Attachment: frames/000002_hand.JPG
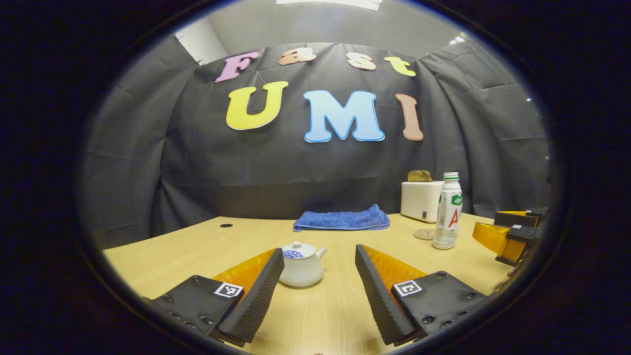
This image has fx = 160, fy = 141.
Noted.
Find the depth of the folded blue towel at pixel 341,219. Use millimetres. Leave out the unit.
567
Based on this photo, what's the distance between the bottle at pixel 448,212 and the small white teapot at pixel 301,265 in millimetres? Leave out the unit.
332
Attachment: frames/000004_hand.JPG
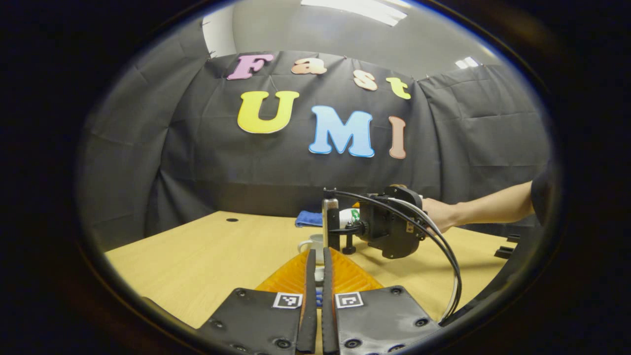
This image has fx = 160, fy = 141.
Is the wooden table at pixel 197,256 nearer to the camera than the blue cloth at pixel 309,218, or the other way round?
wooden table
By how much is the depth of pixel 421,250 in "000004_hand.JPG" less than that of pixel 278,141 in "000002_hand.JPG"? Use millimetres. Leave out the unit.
305
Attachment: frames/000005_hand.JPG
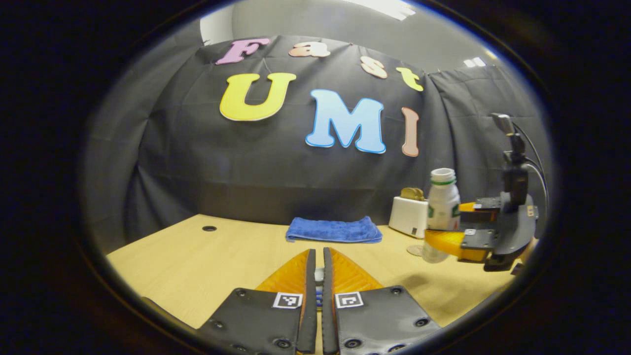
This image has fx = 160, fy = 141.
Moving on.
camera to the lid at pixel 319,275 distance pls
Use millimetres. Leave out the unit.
82
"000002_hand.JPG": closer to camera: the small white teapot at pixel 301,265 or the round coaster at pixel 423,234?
small white teapot
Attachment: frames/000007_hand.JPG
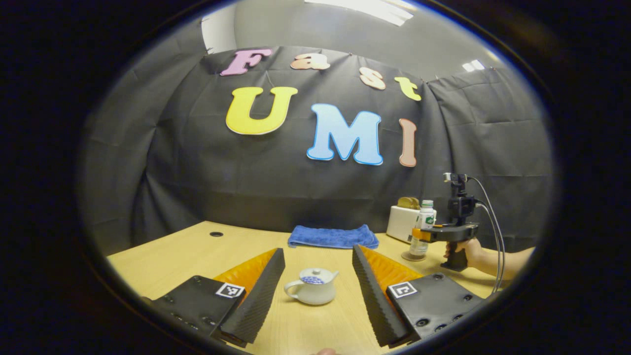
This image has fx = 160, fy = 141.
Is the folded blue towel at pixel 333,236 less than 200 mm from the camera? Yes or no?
no
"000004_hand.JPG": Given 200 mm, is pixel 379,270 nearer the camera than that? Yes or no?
no
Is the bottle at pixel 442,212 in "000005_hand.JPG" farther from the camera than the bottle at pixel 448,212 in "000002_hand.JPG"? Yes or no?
no
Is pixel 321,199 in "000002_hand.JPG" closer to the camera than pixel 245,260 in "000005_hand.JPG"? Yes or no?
no
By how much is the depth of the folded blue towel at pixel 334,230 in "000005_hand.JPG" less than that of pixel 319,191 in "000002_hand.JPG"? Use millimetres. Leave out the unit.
130
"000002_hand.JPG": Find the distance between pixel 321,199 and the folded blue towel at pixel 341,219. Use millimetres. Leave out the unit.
157
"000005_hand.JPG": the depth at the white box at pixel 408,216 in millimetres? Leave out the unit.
563
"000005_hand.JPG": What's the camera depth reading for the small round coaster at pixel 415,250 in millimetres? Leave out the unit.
400
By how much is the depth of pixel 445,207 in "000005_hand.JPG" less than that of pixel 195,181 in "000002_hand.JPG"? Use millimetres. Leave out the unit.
489
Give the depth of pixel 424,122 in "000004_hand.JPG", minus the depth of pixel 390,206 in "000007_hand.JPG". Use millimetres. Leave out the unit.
161
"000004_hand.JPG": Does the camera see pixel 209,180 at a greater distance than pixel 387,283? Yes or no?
yes
